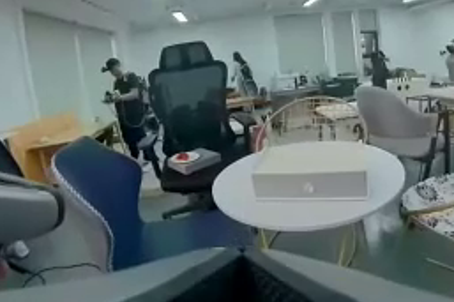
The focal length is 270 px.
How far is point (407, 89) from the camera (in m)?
5.00
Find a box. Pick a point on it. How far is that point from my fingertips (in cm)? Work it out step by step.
Where the fingertips would meet: at (231, 246), depth ≈ 10.7 cm
Box: at (327, 170), depth ≈ 51.4 cm
Ahead = object depth - fingertip depth = 51.4 - 10.7 = 40.7 cm
Right of the fingertips ≈ 16.6 cm
Down from the fingertips ≈ 4.6 cm
Distance = √(ahead² + right² + down²) = √(40.7² + 16.6² + 4.6²) = 44.2 cm
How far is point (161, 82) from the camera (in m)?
1.69
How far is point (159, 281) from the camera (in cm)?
7.2
